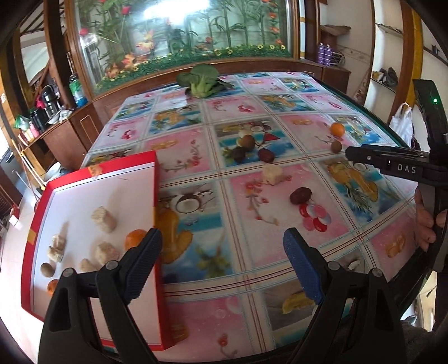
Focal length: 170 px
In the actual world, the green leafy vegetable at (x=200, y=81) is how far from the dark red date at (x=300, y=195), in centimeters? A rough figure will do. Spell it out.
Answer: Forty-one centimetres.
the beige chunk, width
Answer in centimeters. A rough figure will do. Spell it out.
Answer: Three centimetres.
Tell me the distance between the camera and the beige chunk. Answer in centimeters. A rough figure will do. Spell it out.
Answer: Twenty-one centimetres.
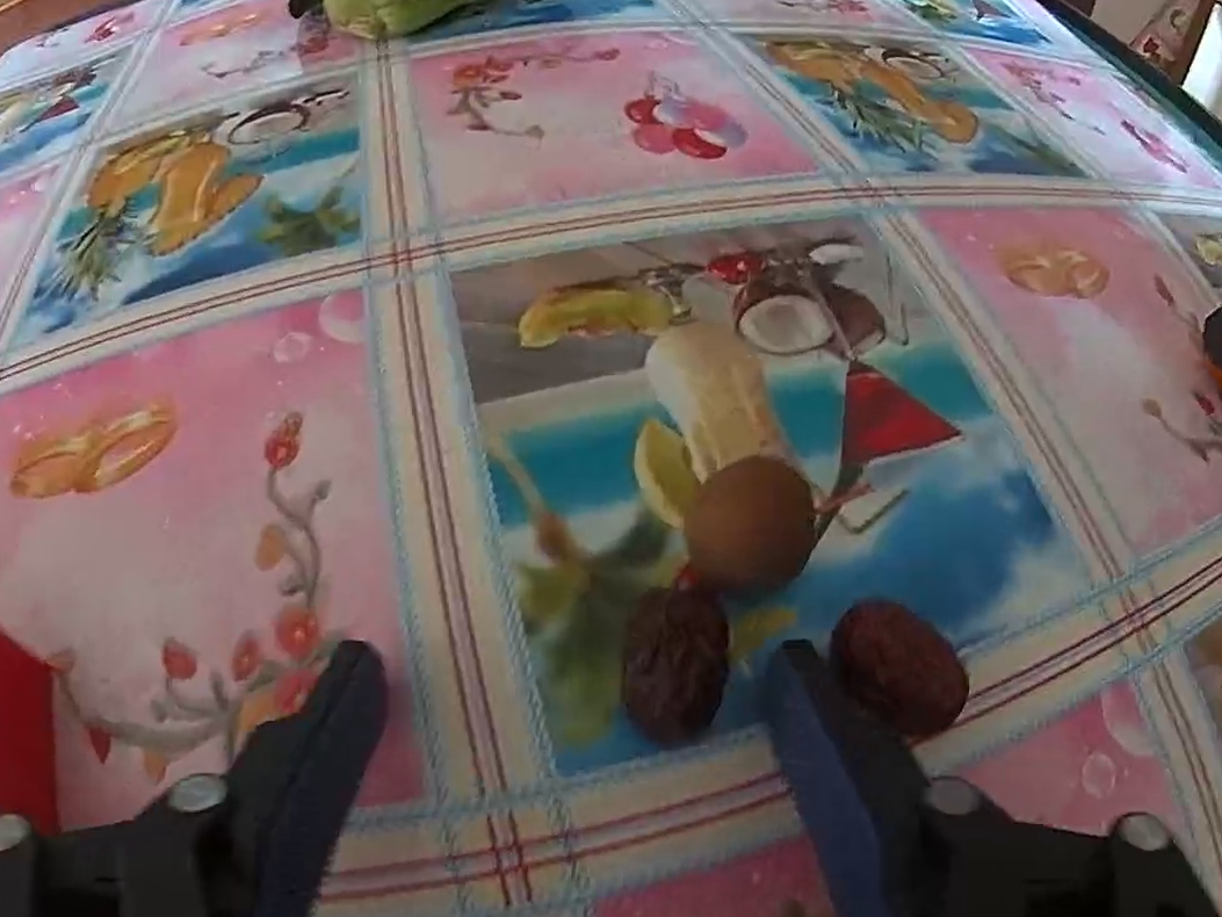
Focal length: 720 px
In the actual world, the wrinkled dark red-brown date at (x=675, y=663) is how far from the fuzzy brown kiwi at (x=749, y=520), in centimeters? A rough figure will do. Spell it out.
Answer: Three centimetres.
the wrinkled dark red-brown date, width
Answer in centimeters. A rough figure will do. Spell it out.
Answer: Two centimetres.
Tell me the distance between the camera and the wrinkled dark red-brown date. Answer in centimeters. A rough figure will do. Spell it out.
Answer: Eleven centimetres.
